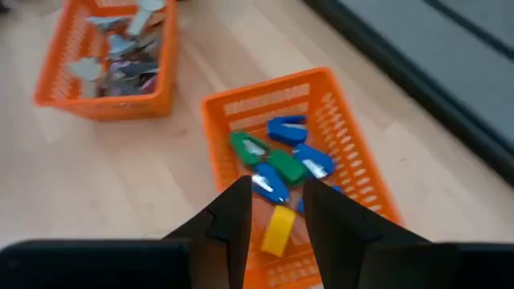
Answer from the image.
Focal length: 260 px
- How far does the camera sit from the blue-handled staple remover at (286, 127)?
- ~23.9 cm
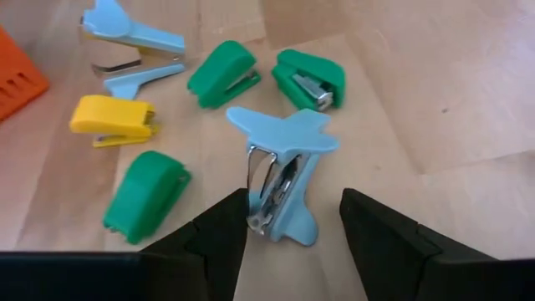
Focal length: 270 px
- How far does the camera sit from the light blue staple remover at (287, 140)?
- ~10.1 cm
